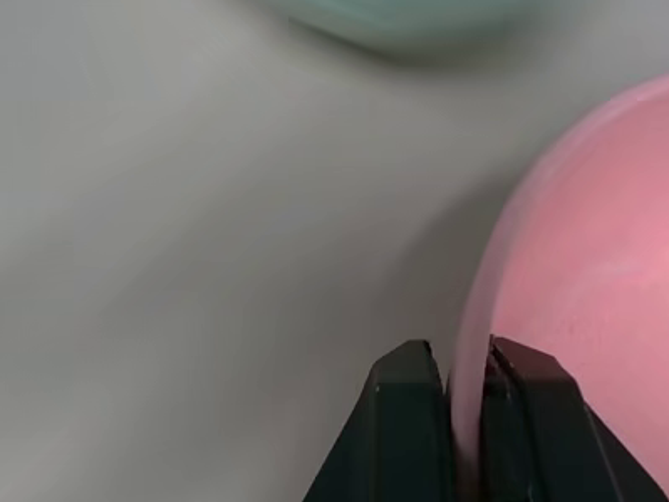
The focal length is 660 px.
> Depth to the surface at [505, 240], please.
approximately 3.3 inches
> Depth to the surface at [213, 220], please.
approximately 5.8 inches
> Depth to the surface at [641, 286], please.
approximately 5.0 inches
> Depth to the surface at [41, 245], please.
approximately 5.5 inches
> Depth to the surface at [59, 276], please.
approximately 5.4 inches
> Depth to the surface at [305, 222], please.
approximately 6.0 inches
